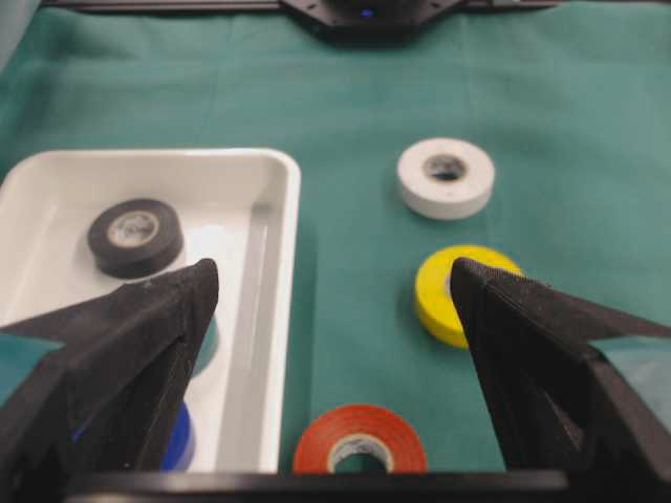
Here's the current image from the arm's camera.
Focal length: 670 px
Check the photo: how much farther is the spot at (x=574, y=113) than the spot at (x=150, y=392)?
Around 46.5 cm, I think.

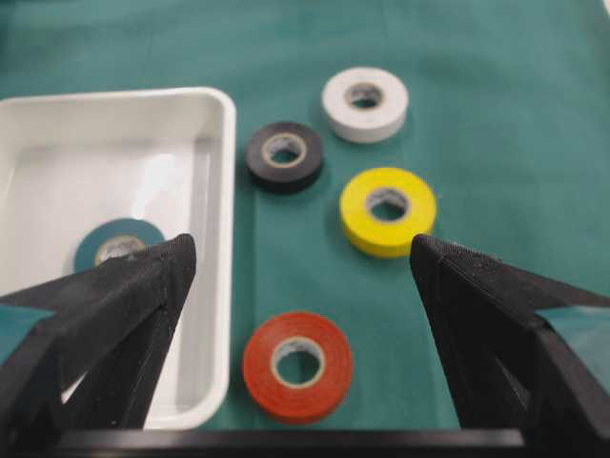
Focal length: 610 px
Check the photo: how much farther is the spot at (x=220, y=67) than the spot at (x=522, y=378)?
Around 50.4 cm, I think.

